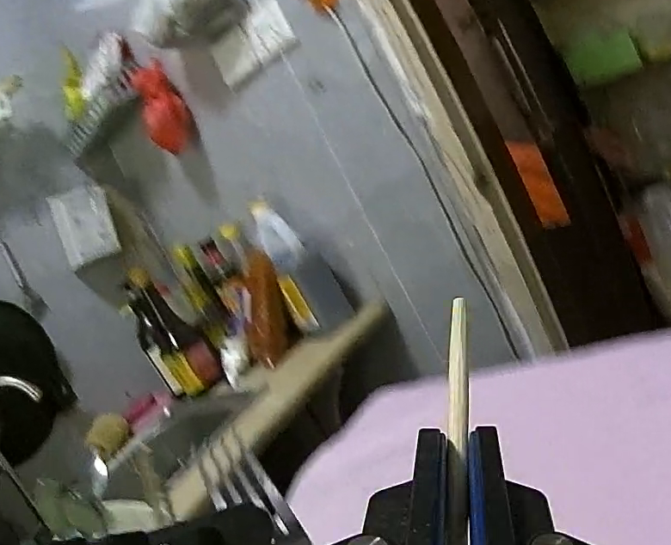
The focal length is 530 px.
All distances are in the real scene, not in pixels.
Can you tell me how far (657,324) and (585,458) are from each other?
149.5 centimetres

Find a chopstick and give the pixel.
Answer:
(457, 383)

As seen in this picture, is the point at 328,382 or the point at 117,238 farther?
the point at 117,238

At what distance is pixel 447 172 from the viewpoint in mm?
757

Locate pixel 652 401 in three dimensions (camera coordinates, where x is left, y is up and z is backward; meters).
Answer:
(-0.222, -0.091, -0.318)

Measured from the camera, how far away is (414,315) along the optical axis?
89.5cm

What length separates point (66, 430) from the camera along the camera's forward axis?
94.8 cm

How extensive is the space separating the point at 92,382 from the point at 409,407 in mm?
790

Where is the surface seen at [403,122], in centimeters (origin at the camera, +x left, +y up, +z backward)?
(-9.4, 22.3, -76.2)

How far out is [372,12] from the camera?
2.341 ft

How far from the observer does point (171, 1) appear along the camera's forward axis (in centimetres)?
77.6

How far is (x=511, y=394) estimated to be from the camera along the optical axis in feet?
1.390

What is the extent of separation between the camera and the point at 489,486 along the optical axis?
3.60 inches

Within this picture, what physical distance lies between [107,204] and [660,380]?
1096 millimetres

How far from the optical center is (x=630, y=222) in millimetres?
1428

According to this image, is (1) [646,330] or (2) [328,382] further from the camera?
(1) [646,330]

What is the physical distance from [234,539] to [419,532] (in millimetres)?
99

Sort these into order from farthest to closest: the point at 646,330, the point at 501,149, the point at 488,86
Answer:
the point at 646,330 → the point at 488,86 → the point at 501,149
